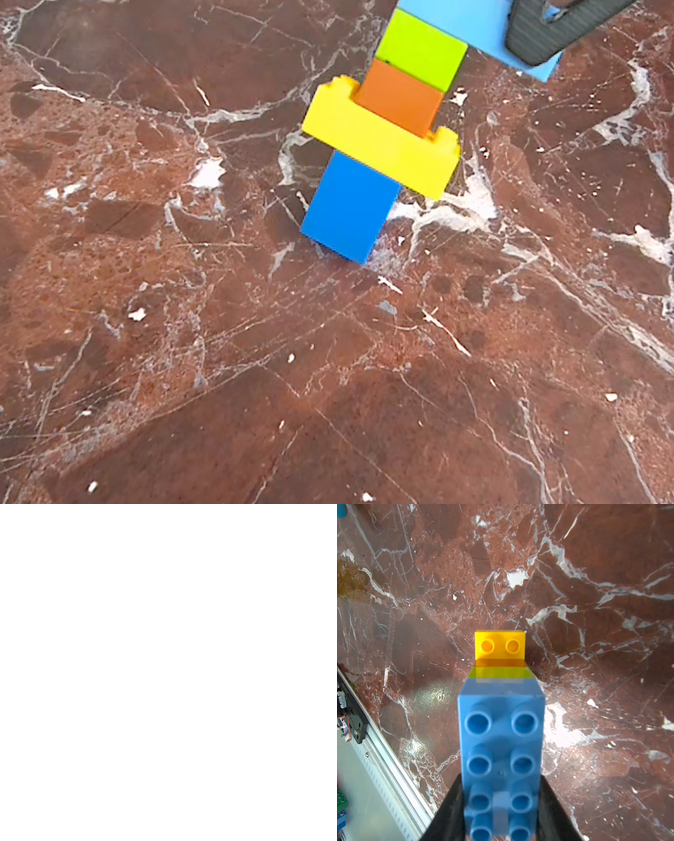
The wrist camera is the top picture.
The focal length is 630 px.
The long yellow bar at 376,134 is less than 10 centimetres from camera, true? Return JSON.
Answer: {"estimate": false}
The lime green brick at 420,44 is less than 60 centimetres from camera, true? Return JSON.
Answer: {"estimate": true}
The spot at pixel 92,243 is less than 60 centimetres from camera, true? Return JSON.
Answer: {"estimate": true}
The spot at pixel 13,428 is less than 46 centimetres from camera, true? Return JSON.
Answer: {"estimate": true}
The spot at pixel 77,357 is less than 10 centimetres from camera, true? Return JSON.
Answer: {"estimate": false}
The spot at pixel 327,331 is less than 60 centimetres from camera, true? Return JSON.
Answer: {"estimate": true}
